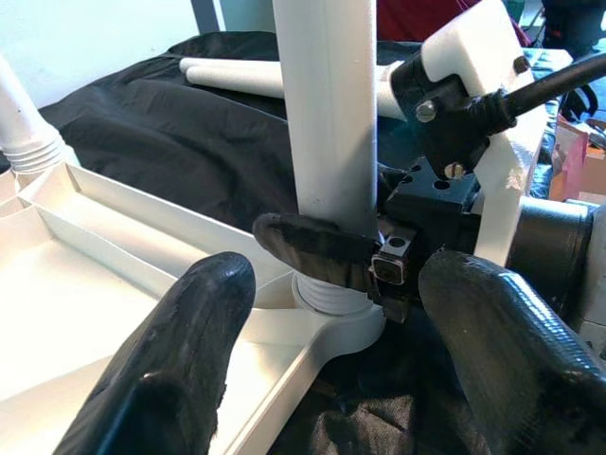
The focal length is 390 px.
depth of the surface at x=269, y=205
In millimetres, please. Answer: That's 301 mm.
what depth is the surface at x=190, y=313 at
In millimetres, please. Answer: Maybe 69 mm.
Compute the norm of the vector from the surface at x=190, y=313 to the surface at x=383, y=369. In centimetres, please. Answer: 14.9 cm
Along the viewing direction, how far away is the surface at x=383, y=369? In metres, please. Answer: Its depth is about 0.194 m.
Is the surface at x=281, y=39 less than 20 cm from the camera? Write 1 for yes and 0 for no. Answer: 1
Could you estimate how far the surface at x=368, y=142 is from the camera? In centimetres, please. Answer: Around 14.5 cm.
